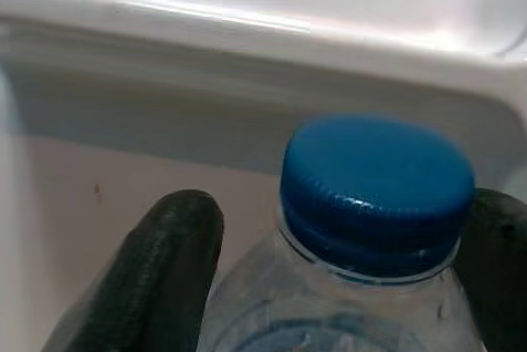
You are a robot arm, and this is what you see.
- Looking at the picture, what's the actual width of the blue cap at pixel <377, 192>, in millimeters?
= 29
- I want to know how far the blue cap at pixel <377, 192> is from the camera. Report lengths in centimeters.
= 6.5
